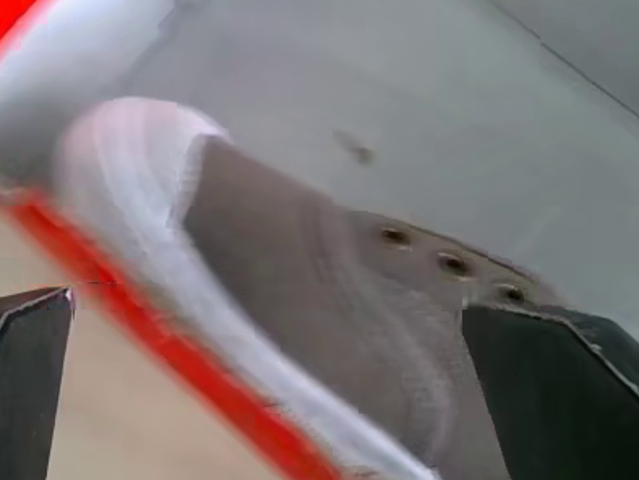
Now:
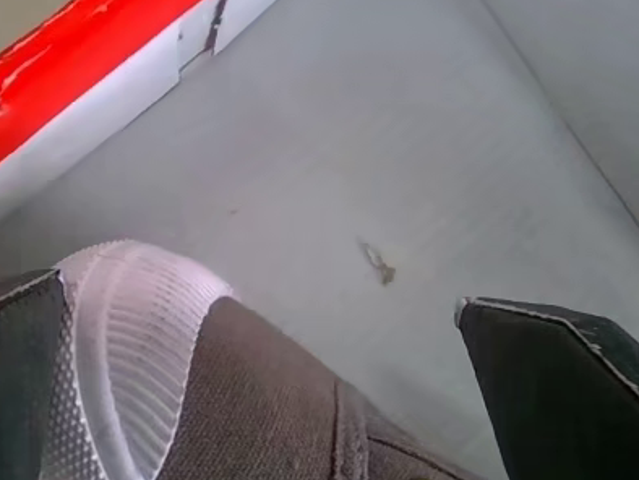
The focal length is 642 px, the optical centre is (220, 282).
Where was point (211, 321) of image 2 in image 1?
[206, 159]
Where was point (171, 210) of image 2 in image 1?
hidden
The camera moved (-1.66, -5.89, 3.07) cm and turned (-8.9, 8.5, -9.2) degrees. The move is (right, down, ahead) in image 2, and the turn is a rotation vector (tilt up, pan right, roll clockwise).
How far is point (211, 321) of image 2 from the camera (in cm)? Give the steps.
In image 1: (206, 159)
Lens distortion: small
With the camera's turn undone = (206, 159) rotated by (8.9, -8.5, 9.2) degrees = (137, 41)
Shift in y = 41 − 321 = -280 px
Pixels from centre = 41 − 282 = -241 px
Depth = (focal length × move down − pixels from centre × move ahead) / shift = (642 × (-5.89) − (-241) × 3.07) / (-280) = (-3781.38 − (-739.87)) / (-280) = -3041.51 / (-280) = 10.9 cm
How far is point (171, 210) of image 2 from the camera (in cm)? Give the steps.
In image 1: hidden, so can't triangulate
Depth ≈ 15.6 cm
